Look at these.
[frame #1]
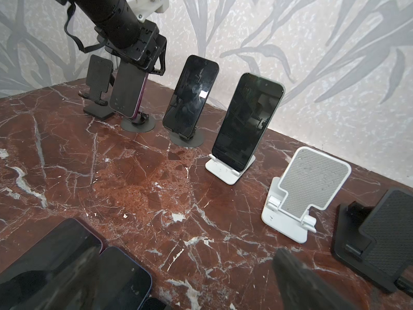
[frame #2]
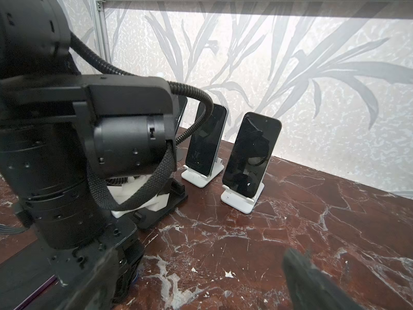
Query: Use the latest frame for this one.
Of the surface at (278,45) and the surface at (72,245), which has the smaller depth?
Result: the surface at (72,245)
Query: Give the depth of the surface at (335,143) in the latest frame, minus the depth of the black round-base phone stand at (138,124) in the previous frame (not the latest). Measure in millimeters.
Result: 109 mm
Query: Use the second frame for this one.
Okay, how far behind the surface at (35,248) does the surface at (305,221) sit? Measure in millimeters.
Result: 116 mm
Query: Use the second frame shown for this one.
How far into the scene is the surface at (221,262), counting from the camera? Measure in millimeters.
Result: 261 mm
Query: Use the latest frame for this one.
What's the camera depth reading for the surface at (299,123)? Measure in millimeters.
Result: 539 mm
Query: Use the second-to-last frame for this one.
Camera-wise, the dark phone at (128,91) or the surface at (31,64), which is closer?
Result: the dark phone at (128,91)
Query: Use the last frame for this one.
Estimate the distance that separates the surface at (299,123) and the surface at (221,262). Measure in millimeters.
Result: 446 mm
